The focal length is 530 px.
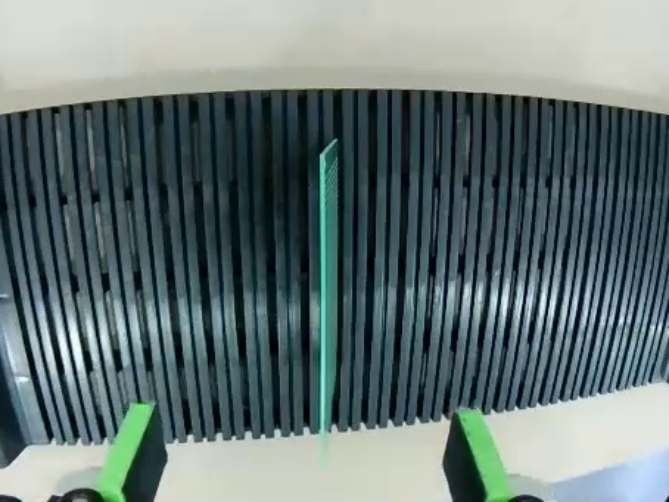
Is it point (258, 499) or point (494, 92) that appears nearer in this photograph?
point (494, 92)

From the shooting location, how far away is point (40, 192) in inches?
8.40

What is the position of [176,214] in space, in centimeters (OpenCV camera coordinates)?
(-7.1, -1.7, 22.8)

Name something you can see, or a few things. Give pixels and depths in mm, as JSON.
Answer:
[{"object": "rack", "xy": [121, 274], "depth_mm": 233}, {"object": "BCB", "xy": [326, 274], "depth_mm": 242}]

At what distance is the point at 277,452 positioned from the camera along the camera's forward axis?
29.4 centimetres

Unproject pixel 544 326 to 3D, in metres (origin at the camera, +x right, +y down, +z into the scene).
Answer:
(0.120, 0.041, 0.281)

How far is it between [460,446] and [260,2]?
20.9 centimetres

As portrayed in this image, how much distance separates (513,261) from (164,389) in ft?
0.63

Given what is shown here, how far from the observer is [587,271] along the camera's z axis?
0.906ft

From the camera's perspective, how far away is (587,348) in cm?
29.1

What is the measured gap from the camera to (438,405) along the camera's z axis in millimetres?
282

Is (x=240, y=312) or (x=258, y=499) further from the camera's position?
(x=258, y=499)

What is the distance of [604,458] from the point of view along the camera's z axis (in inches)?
13.97

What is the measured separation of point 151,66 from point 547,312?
0.24 meters

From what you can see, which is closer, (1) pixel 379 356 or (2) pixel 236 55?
(2) pixel 236 55

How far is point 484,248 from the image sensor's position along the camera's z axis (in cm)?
26.0

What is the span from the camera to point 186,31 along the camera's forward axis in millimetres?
228

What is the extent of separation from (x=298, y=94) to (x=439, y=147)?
0.233ft
